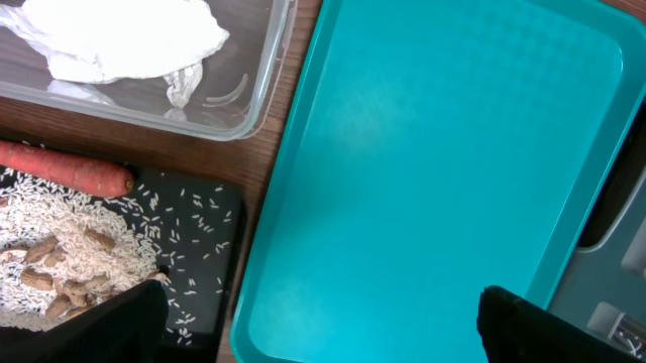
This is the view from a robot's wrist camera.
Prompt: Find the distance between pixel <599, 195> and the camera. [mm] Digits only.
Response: 315

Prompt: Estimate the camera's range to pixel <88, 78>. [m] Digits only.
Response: 0.230

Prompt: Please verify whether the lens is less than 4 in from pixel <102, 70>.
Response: no

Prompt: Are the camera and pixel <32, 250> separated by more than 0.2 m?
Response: yes

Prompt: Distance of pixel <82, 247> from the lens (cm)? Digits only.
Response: 27.0

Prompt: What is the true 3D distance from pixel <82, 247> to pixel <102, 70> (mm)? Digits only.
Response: 147

